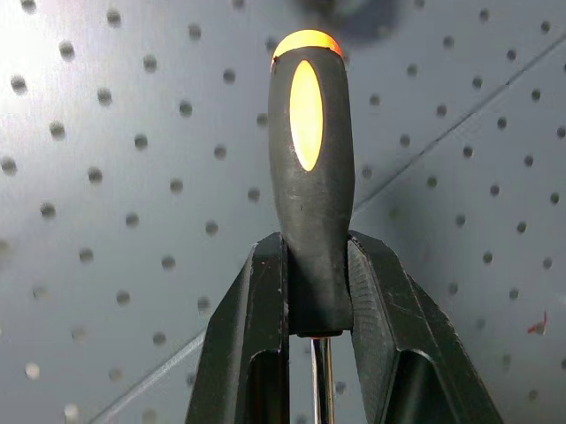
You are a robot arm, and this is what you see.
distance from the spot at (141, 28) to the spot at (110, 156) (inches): 2.7
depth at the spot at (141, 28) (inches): 7.0
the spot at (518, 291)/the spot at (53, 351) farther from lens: spot at (518, 291)
